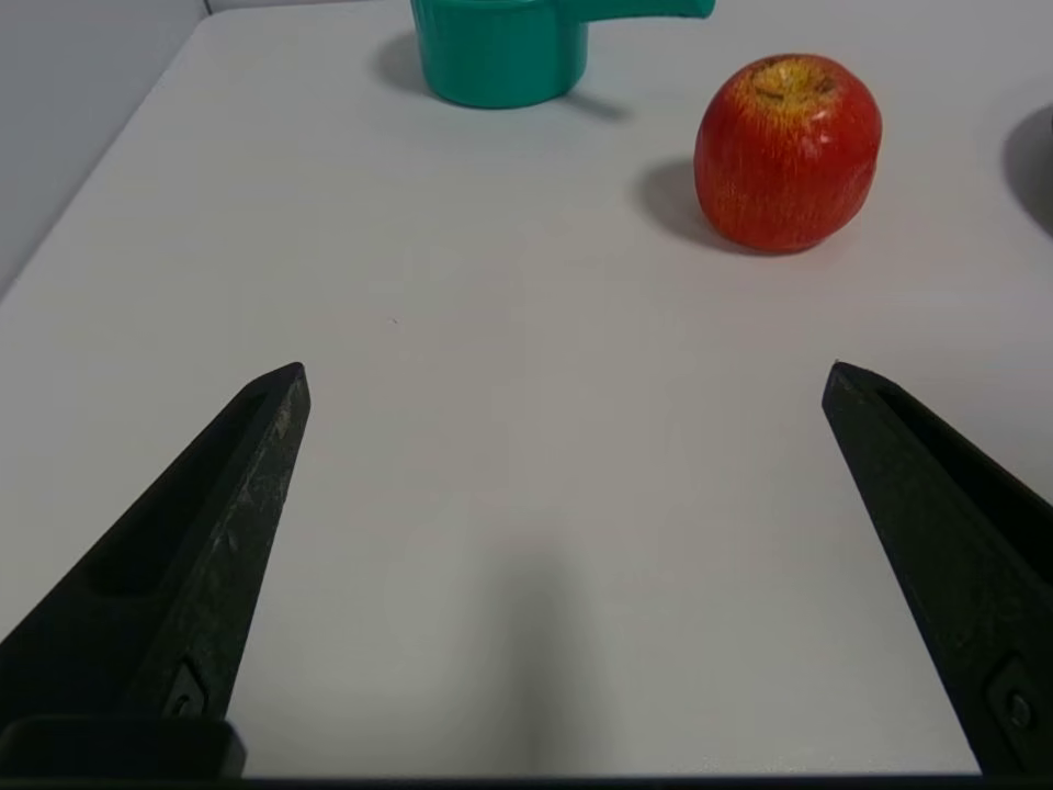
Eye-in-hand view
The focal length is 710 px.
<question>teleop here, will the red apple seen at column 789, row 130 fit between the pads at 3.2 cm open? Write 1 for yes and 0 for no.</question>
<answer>0</answer>
